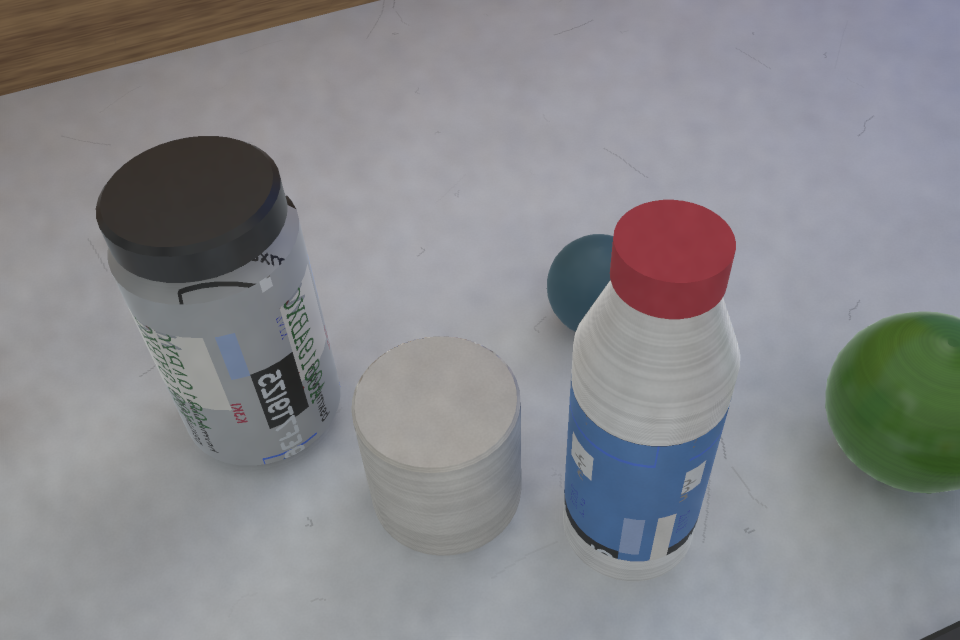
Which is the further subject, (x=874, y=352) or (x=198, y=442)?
(x=198, y=442)

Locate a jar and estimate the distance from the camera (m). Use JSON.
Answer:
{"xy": [223, 295], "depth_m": 0.279}

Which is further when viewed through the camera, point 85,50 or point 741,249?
point 85,50

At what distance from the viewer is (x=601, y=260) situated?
1.182ft

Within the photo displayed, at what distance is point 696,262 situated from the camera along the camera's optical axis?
0.221 m

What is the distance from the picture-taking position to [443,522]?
30.5 cm

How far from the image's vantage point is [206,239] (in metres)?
0.268

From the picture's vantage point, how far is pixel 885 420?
0.300m

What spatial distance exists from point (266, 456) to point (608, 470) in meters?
0.139

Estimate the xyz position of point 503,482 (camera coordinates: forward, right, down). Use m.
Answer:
(0.306, 0.008, 0.054)

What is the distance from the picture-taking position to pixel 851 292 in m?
0.401

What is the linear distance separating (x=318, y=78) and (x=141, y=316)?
274 mm

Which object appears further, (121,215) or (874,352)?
(874,352)

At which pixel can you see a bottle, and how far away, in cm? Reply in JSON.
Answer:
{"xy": [650, 391], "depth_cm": 24.0}

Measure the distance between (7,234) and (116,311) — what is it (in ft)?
0.284

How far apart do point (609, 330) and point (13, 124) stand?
1.355ft

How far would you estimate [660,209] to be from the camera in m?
0.234

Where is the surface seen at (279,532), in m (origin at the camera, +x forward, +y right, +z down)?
(0.333, -0.073, 0.078)

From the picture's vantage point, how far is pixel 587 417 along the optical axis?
261 mm
